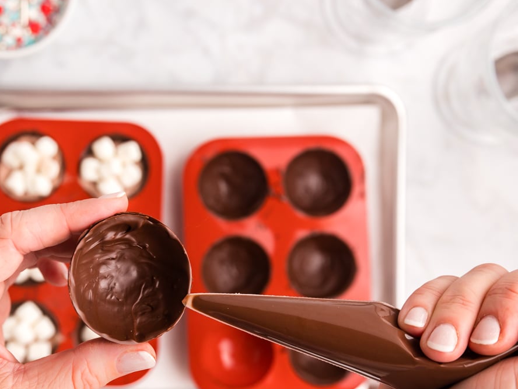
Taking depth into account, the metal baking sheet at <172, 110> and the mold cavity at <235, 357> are 238 millimeters apart.
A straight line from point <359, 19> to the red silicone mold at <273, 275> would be 257 millimeters long.
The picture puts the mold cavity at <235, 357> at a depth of 702 millimeters.
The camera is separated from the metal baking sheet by 720 millimeters.
